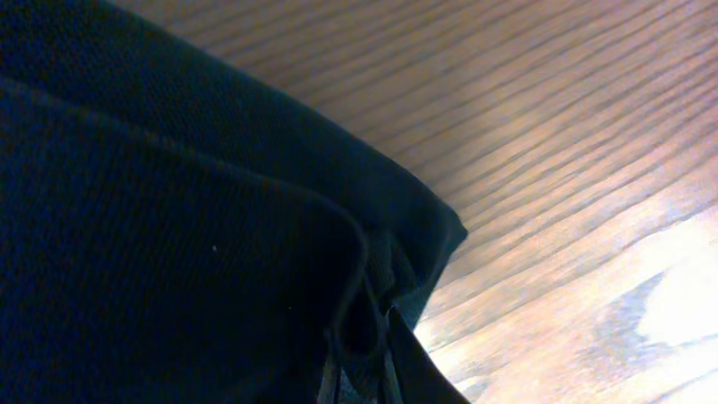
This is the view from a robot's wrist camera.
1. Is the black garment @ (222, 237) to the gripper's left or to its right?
Left
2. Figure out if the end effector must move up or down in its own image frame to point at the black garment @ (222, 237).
Up
